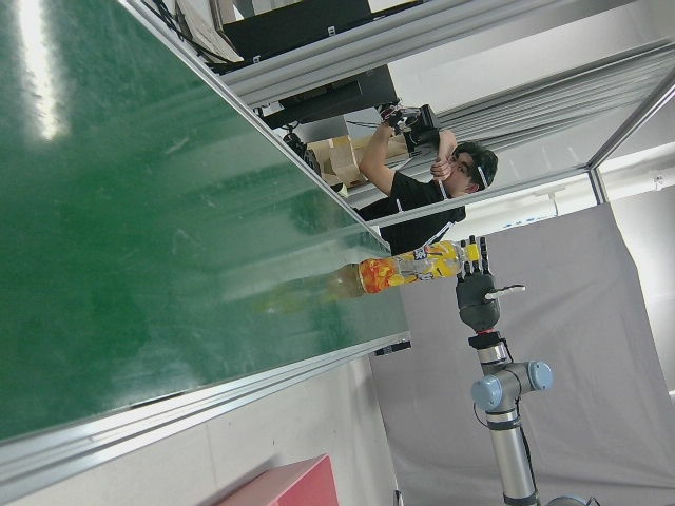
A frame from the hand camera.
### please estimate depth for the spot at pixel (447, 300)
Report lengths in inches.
about 66 inches

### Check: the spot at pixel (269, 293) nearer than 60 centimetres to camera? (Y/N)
Y

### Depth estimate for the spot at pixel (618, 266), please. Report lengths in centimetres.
about 157 centimetres

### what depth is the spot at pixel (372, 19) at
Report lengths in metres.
about 0.66 metres

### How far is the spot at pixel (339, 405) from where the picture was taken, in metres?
about 1.26 metres

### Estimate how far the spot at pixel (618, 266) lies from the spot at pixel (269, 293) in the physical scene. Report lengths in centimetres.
about 150 centimetres

